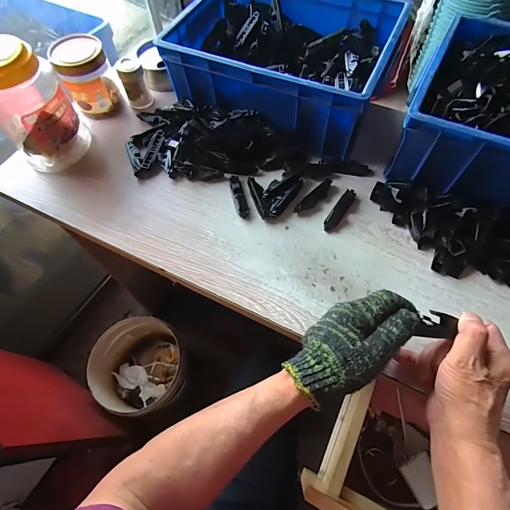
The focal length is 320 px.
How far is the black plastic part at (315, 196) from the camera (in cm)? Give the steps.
Endpoints: (294, 212), (332, 180)
Physical size ≈ 7.7 cm
Size in the image = √((332 - 294)² + (212 - 180)²) = 50 px
Distance = focal length · physical size / size in the image = 320 · 7.7 / 50 = 49.3 cm
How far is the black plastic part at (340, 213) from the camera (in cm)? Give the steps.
Endpoints: (353, 189), (325, 231)
Physical size ≈ 7.7 cm
Size in the image = √((353 - 325)² + (231 - 189)²) = 50 px
Distance = focal length · physical size / size in the image = 320 · 7.7 / 50 = 49.3 cm
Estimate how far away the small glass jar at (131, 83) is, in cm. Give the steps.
Endpoints: (124, 57), (145, 109)
Physical size ≈ 10.4 cm
Size in the image = √((145 - 124)² + (109 - 57)²) = 56 px
Distance = focal length · physical size / size in the image = 320 · 10.4 / 56 = 59.4 cm
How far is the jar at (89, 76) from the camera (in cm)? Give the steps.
Endpoints: (67, 35), (107, 116)
Physical size ≈ 15.9 cm
Size in the image = √((107 - 67)² + (116 - 35)²) = 90 px
Distance = focal length · physical size / size in the image = 320 · 15.9 / 90 = 56.5 cm
